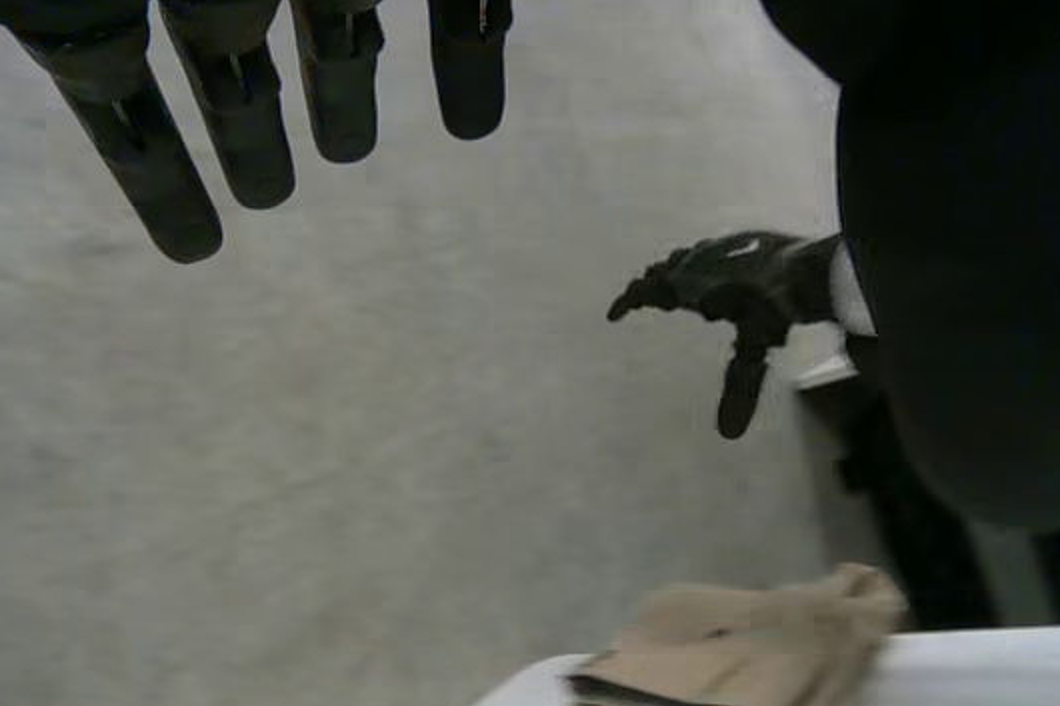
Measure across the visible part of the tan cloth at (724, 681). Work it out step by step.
Real size ~ 23.1 cm
Edge pixels: (575, 699), (871, 664)
Size in the image = sqrt((871 - 575)**2 + (699 - 664)**2) = 298 px
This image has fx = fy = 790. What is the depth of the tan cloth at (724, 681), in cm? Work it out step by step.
Depth = focal length * real size / size in the image = 790 * 23.1 / 298 = 61.2 cm
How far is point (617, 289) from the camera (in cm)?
128.3
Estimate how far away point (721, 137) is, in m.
1.68
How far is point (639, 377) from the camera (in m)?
1.27
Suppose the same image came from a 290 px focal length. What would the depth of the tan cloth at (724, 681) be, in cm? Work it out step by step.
Depth = focal length * real size / size in the image = 290 * 23.1 / 298 = 22.5 cm
